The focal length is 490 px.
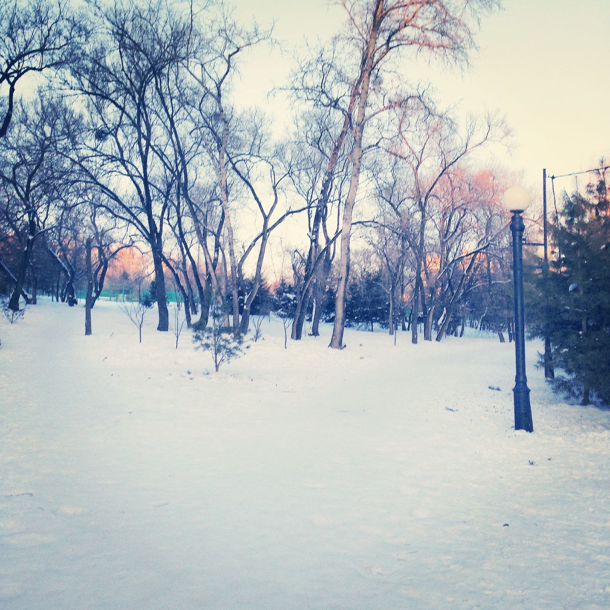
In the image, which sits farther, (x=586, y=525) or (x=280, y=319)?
(x=280, y=319)

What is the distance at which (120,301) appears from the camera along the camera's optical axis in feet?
221

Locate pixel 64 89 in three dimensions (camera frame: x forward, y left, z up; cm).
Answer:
(1673, 828, 741)

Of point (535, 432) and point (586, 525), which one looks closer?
point (586, 525)

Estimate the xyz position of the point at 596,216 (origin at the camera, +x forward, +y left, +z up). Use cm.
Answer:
(963, -579, 175)

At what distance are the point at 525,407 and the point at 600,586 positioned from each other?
16.0 ft

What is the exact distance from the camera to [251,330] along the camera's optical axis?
82.8ft

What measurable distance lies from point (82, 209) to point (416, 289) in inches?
750

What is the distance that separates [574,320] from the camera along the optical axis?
9617 mm

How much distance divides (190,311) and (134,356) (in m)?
18.1

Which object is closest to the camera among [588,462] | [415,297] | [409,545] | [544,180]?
[409,545]

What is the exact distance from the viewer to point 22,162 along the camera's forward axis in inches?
751

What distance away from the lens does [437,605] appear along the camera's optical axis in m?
2.88

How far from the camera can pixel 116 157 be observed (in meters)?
18.8

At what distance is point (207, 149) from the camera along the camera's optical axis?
19.2m

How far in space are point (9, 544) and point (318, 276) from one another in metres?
22.8

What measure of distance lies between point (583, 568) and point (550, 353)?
7.44m

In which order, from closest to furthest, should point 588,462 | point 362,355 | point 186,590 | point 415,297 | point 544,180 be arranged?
1. point 186,590
2. point 588,462
3. point 544,180
4. point 362,355
5. point 415,297

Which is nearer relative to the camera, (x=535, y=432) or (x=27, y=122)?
(x=535, y=432)

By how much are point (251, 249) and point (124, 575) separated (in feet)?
65.0

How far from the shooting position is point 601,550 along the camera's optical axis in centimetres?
365

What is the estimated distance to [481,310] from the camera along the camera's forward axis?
45.4m

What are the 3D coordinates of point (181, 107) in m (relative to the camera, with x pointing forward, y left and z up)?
(19.50, 4.96, 7.93)
